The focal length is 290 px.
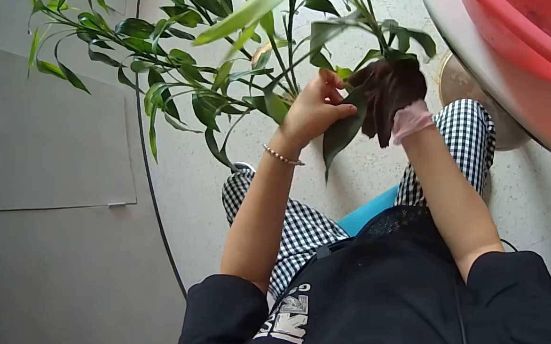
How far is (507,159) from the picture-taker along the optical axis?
0.810m

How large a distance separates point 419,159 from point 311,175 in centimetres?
77.5

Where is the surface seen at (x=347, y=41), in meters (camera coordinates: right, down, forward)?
(0.275, -0.548, 1.092)

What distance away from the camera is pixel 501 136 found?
2.652 ft

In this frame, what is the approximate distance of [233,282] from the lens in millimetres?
344

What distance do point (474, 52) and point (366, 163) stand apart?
0.796 meters

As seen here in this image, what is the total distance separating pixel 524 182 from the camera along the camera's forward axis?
777mm

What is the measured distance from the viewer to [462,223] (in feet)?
1.058

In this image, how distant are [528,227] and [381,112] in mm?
905

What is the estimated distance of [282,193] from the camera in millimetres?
360

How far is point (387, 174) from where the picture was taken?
1.005 meters

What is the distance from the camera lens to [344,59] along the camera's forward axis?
1.112 metres

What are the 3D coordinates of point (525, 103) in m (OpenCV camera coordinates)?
(0.281, -0.082, 0.232)

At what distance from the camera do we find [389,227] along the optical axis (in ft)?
1.552

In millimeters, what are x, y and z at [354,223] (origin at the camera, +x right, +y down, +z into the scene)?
(173, 116, 623)
